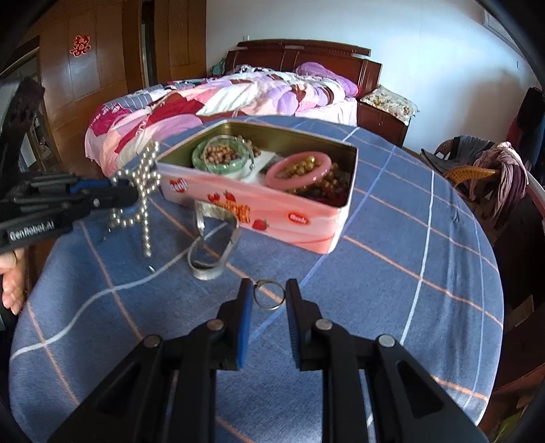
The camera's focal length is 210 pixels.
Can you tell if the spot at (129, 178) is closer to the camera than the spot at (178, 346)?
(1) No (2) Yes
(1)
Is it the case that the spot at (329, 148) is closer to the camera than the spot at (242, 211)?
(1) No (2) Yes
(1)
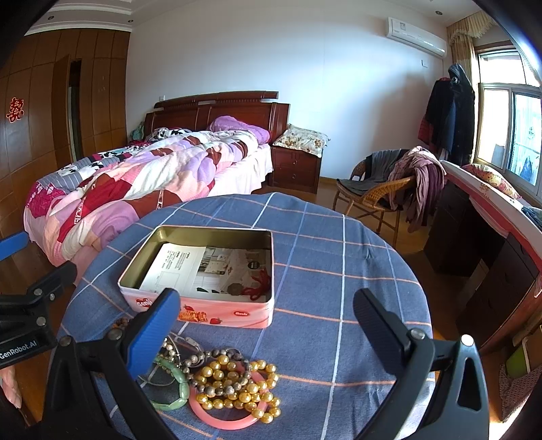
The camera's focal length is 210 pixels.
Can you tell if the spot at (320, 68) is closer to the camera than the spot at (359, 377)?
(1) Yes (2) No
(2)
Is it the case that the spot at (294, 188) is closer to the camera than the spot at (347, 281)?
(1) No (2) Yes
(1)
